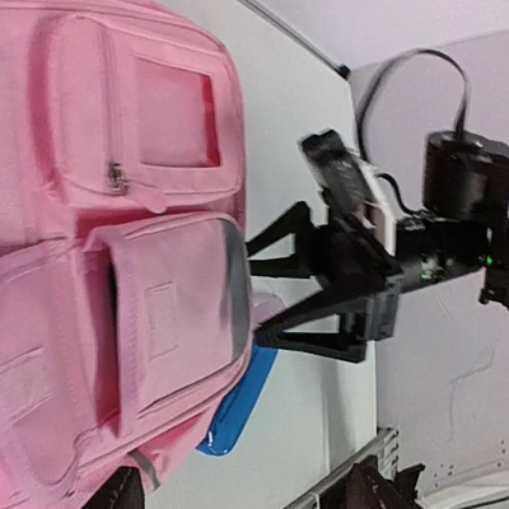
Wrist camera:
**To line up with the pocket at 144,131, should the gripper slide right or left?**
left

**To get the pocket over to the grey reflective strip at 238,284, would it have to go right or left in the image?**
right

**If the robot picked up the pocket, would it need to carry it left or right to reach the bag at 54,339?**
left

**When the bag at 54,339 is the comparison point, does the grey reflective strip sit farther from the camera or closer to it?**
farther

**Moving forward 300 millimetres, would the gripper's fingertips stop short of the pocket? Answer yes or no.**
no

**Looking at the frame, which way is the pocket from the grey reflective strip, up or down?**
up

**If someone slid the bag at 54,339 over to the pocket, would it travel up or down in the frame?**
up

